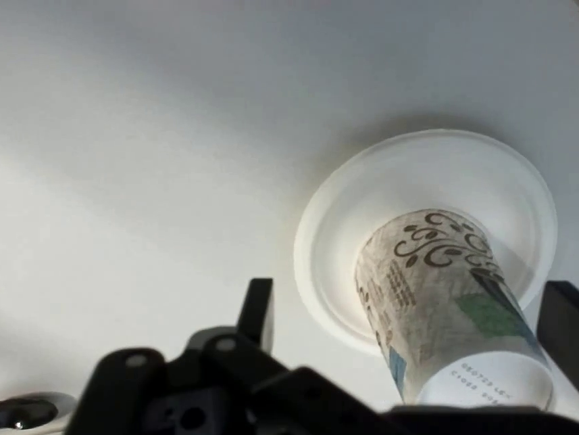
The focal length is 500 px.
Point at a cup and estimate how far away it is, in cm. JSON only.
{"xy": [458, 342], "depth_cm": 19.9}
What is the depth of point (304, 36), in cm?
23.5
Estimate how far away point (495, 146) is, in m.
0.267
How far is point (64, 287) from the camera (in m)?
0.300
